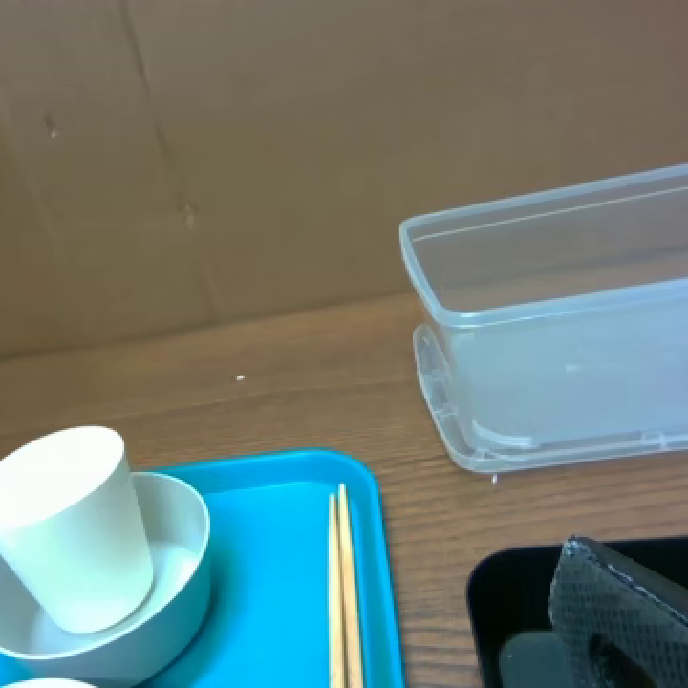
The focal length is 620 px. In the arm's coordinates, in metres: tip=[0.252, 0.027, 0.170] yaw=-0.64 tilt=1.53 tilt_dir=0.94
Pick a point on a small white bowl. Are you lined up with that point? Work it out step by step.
Small white bowl: at (113, 658)
Where the gripper would land if lowered vertically: below the picture
Error right in the picture ≈ -0.099 m
Error up in the picture ≈ 0.107 m
Picture right, in the arm's axes = (cos(yaw), sin(yaw)) = (cos(-0.64), sin(-0.64)) = (0.802, -0.597)
Picture up, in the arm's axes = (-sin(yaw), cos(yaw)) = (0.597, 0.802)
Move = error right × picture right + error up × picture up = -0.099 × (0.802, -0.597) + 0.107 × (0.597, 0.802) = (-0.016, 0.145) m
Goal = tip + move = (0.252, 0.027) + (-0.016, 0.145) = (0.236, 0.172) m
Distance to move = √((-0.016)² + 0.145²) = 0.146 m
Lined up (within 0.02 m)? 0.146 ≥ 0.02, so no
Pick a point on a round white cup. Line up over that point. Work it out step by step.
Round white cup: at (58, 513)
Where the gripper would land if lowered vertically: below the picture
Error right in the picture ≈ -0.112 m
Error up in the picture ≈ 0.139 m
Picture right, in the arm's axes = (cos(yaw), sin(yaw)) = (cos(-0.64), sin(-0.64)) = (0.802, -0.597)
Picture up, in the arm's axes = (-sin(yaw), cos(yaw)) = (0.597, 0.802)
Move = error right × picture right + error up × picture up = -0.112 × (0.802, -0.597) + 0.139 × (0.597, 0.802) = (-0.007, 0.178) m
Goal = tip + move = (0.252, 0.027) + (-0.007, 0.178) = (0.245, 0.205) m
Distance to move = √((-0.007)² + 0.178²) = 0.178 m
Lined up before moving (within 0.02 m)? 0.178 ≥ 0.02, so no
